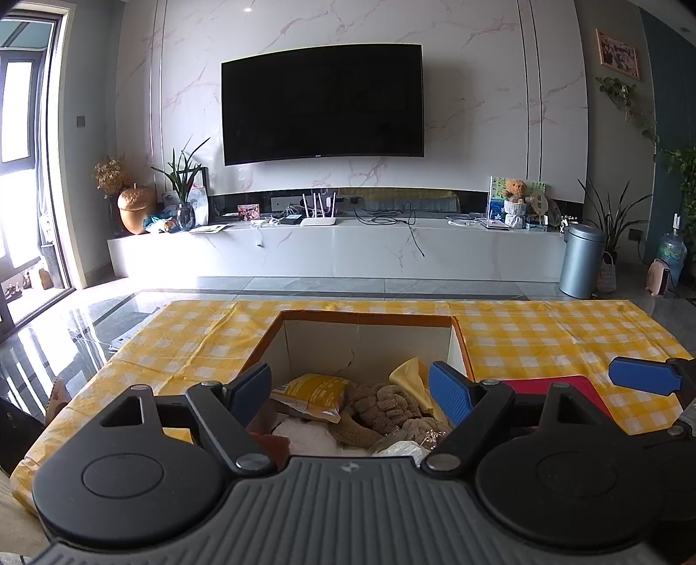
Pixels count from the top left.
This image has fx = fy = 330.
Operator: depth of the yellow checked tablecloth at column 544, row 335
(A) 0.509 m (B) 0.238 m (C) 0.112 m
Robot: A
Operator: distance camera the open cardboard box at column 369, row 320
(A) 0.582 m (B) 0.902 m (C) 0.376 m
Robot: C
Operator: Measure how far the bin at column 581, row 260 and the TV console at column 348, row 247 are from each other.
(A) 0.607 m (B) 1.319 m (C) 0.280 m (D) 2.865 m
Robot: B
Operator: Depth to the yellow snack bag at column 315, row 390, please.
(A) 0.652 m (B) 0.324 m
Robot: B
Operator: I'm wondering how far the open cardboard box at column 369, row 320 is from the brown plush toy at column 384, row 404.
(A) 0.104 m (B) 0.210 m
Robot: A
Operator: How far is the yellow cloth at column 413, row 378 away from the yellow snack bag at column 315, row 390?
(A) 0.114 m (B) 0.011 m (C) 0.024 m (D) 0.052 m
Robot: A
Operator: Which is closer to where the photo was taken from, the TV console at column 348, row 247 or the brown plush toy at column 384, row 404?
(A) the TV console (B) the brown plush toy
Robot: B
